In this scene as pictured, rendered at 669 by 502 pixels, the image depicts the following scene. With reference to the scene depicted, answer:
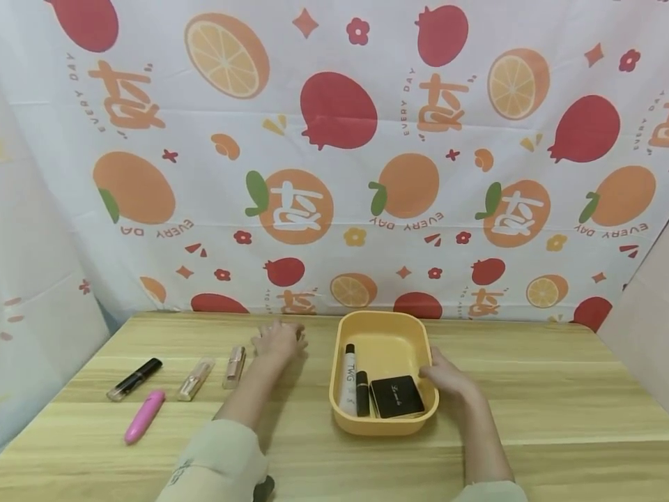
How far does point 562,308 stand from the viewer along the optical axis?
27.74 inches

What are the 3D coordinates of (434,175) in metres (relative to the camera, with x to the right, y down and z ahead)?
(0.174, -0.146, 0.553)

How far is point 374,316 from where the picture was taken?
0.629 metres

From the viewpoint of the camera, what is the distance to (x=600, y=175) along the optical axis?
1.752 ft

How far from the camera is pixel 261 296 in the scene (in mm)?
697

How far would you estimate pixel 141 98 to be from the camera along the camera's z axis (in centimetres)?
49.1

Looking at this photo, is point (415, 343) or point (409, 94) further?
point (415, 343)

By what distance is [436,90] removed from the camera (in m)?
0.470

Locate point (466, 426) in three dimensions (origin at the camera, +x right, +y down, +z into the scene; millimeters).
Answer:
(182, 271, 433)

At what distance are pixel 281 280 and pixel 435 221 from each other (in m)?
0.327

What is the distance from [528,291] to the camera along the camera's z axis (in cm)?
68.6

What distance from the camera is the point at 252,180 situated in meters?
0.556

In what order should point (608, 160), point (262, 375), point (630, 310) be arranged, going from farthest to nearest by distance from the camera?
point (630, 310) → point (608, 160) → point (262, 375)

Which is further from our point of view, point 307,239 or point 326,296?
point 326,296

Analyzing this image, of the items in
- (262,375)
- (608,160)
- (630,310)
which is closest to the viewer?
(262,375)

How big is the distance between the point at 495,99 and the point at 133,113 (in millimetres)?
519

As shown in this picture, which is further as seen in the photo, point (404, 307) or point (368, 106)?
point (404, 307)

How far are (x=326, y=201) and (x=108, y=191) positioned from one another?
328 mm

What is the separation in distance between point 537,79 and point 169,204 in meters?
0.614

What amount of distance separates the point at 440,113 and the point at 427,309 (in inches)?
17.80

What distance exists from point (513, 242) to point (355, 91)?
0.433 meters

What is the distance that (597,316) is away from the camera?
0.688 metres

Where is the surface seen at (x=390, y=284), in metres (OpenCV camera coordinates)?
(0.117, 0.079, 0.686)
